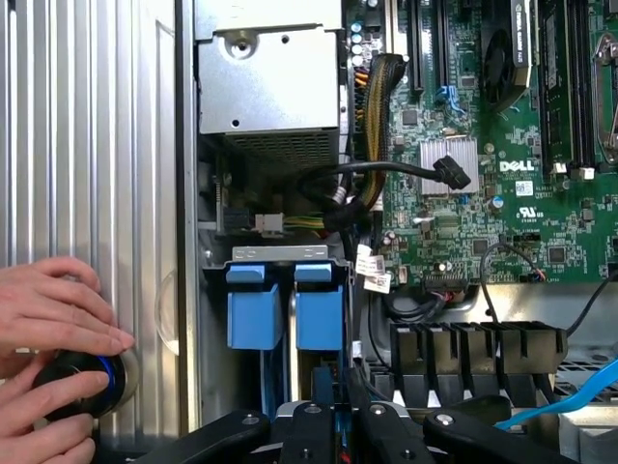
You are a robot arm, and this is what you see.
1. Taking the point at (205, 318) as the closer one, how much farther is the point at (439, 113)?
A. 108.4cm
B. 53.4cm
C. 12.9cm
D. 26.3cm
C
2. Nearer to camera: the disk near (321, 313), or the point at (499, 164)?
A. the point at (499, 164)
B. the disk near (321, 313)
B
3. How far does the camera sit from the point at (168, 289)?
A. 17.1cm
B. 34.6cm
B
